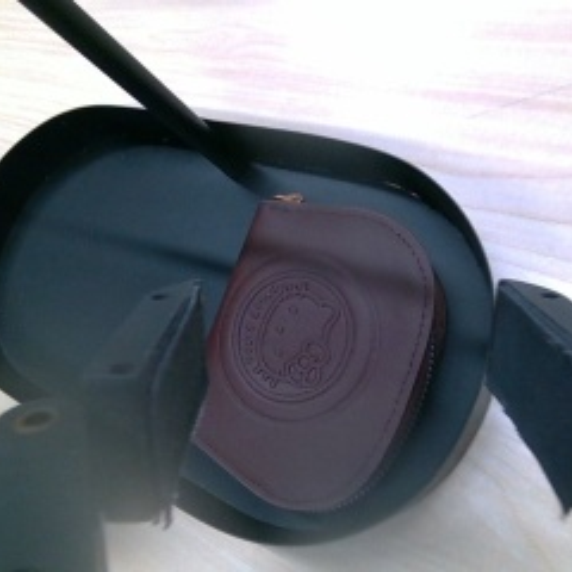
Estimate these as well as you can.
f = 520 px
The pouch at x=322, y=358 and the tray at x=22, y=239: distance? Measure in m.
0.228 meters
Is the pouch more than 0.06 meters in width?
yep
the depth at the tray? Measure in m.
0.314 meters
